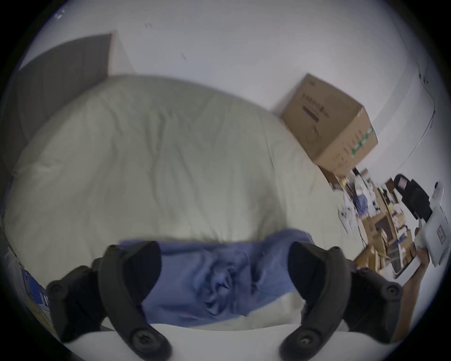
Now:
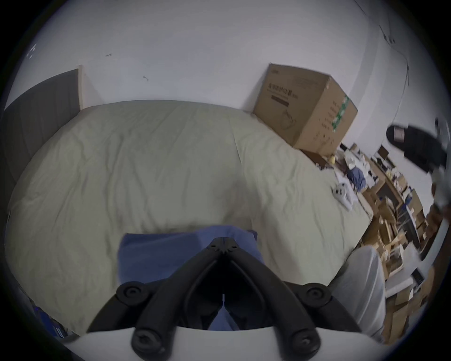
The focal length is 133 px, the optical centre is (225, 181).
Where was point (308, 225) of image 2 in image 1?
[317, 237]
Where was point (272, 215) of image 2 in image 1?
[293, 223]
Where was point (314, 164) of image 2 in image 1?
[328, 183]
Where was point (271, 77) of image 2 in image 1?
[306, 87]
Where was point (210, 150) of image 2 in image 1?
[249, 152]
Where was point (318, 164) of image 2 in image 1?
[331, 184]
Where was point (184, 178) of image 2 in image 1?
[229, 177]
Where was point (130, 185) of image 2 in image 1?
[177, 174]
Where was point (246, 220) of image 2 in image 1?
[276, 224]
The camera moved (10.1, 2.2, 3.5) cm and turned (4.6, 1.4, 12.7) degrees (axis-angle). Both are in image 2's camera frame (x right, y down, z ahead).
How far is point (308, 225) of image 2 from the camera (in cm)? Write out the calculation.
In image 1: (317, 237)
Lens distortion: too large to triangulate
Depth by eye ≈ 30.6 cm
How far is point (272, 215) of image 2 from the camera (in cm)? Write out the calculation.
In image 1: (293, 223)
Lens distortion: too large to triangulate
Depth by eye ≈ 30.1 cm
